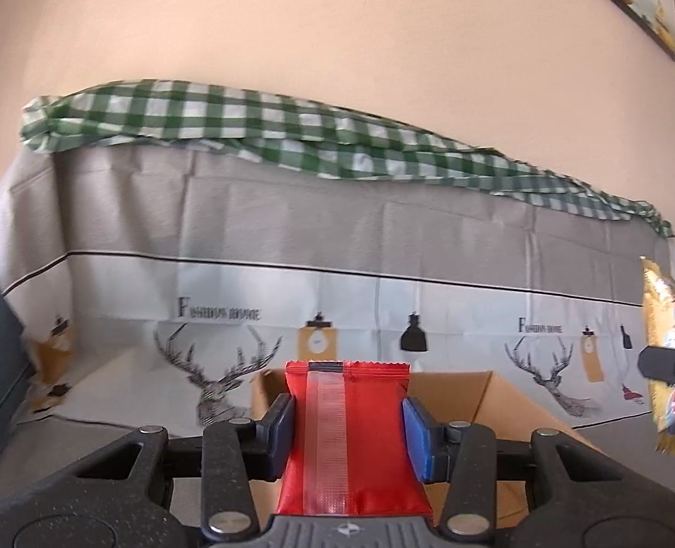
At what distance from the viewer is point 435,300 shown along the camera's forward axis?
27.76 inches

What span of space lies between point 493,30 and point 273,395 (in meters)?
1.005

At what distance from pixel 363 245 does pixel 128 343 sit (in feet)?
1.320

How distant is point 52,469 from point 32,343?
187 mm

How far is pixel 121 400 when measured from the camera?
448mm

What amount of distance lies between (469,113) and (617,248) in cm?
53.7

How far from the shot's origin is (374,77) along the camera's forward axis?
0.788 m

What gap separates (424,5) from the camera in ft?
2.619

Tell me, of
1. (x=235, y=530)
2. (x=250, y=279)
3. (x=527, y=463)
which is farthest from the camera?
(x=250, y=279)

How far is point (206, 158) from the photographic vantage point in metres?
0.586

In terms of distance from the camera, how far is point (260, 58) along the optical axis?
2.375 ft

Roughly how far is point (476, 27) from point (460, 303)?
70.2 centimetres

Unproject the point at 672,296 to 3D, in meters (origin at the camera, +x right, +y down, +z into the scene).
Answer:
(0.197, 0.008, 0.178)

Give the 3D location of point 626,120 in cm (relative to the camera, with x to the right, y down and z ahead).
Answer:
(94.9, -53.7, 102.3)

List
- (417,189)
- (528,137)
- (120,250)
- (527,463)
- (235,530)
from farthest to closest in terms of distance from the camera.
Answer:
(528,137) > (417,189) > (120,250) > (527,463) > (235,530)

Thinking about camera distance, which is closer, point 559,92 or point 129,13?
point 129,13

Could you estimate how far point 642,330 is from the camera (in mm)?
880

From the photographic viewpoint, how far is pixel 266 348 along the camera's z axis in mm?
612

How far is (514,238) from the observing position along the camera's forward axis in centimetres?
77.0

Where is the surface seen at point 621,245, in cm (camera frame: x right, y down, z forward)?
(77.2, -9.3, 90.6)

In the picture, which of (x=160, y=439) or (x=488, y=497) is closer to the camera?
(x=488, y=497)

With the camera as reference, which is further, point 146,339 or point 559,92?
point 559,92
